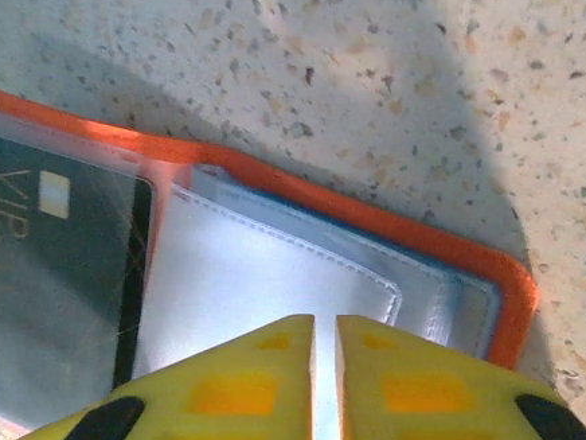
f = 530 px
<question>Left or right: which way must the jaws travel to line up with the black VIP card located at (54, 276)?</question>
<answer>left</answer>
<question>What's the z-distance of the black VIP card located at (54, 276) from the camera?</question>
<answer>13.3 cm</answer>
